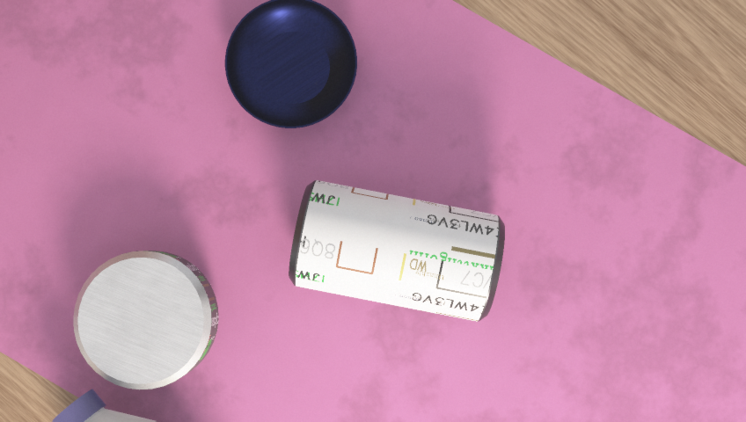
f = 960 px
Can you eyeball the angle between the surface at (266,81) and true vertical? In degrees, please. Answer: 90°
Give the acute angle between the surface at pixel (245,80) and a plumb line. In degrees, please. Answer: 54°
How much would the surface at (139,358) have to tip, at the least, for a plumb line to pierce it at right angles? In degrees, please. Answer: 0°
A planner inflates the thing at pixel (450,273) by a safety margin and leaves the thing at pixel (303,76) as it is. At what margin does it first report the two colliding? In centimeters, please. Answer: 3.6 centimetres
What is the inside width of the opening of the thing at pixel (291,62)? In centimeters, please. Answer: 8.1 centimetres
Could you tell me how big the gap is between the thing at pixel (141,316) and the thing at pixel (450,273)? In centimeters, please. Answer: 5.2 centimetres
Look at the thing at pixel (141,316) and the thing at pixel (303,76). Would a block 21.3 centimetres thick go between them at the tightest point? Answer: no
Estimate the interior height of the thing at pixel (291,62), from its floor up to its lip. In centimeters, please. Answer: 1.7 centimetres
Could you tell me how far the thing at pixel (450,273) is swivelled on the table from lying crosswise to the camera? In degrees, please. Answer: 11°
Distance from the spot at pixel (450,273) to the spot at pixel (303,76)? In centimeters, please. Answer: 16.6 centimetres
